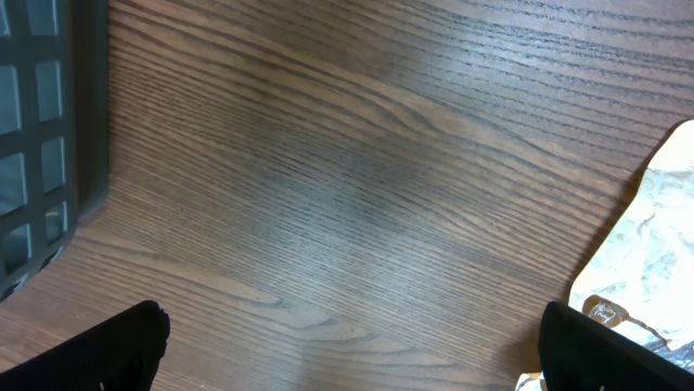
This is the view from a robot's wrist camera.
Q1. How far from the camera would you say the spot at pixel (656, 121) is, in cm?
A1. 17.2 cm from the camera.

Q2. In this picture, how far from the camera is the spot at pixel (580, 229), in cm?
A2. That's 19.7 cm.

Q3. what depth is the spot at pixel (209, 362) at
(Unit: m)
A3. Depth: 0.281 m.

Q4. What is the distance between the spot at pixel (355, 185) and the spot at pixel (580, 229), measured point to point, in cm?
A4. That's roughly 13.0 cm.

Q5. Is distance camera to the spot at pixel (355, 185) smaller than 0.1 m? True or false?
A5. false

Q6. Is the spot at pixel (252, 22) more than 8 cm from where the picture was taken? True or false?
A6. true

